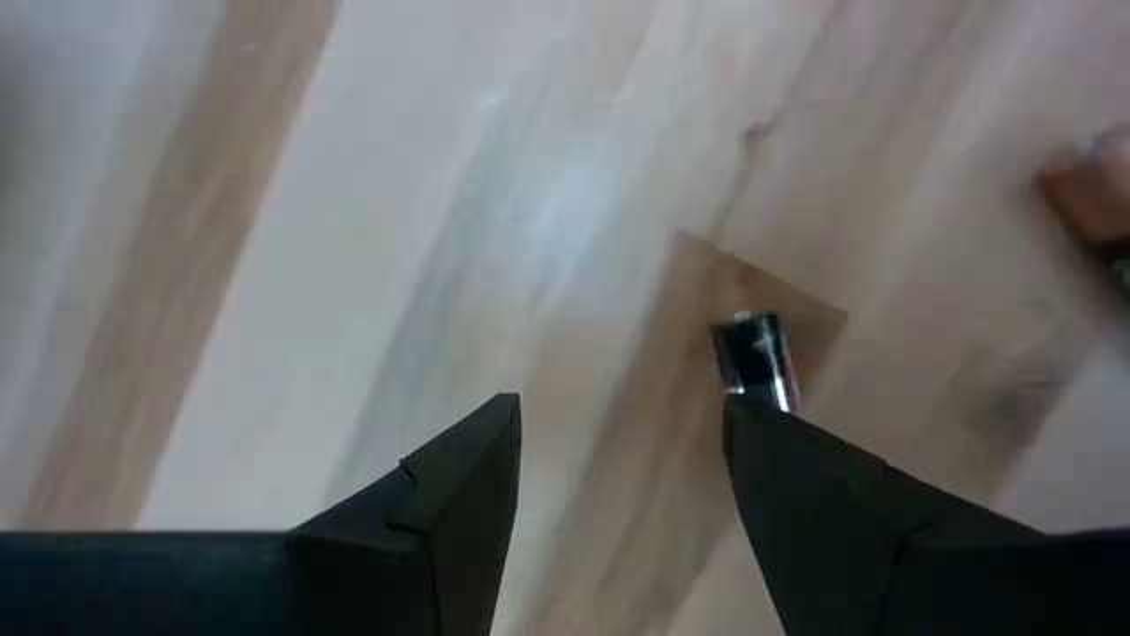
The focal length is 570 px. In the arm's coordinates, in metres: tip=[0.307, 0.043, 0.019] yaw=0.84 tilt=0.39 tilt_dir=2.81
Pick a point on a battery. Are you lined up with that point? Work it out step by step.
Battery: at (756, 354)
Going straight down, the gripper lands at: (628, 411)
Gap right in the image ≈ 0.026 m
Gap up in the image ≈ 0.013 m
Image right, in the arm's axes = (cos(yaw), sin(yaw)) = (cos(0.84), sin(0.84)) = (0.667, 0.745)
Image up, in the arm's axes = (-sin(yaw), cos(yaw)) = (-0.745, 0.667)
Move = gap right × image right + gap up × image up = 0.026 × (0.667, 0.745) + 0.013 × (-0.745, 0.667) = (0.008, 0.028) m
New position = tip + move = (0.307, 0.043) + (0.008, 0.028) = (0.315, 0.071) m
Distance to move = √(0.008² + 0.028²) = 0.029 m
Lined up (within 0.02 m)? 0.029 ≥ 0.02, so no
